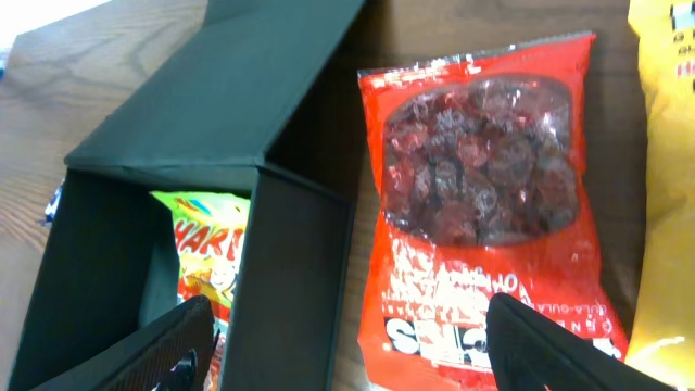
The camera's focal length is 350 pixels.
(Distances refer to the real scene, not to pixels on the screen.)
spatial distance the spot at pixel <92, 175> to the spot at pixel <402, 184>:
9 in
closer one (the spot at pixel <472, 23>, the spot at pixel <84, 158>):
the spot at pixel <472, 23>
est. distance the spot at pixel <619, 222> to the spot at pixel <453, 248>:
3 in
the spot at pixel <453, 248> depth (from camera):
6 in
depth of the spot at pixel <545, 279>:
5 in
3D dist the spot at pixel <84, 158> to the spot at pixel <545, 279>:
11 in
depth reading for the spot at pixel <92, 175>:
10 in
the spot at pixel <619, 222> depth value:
6 in
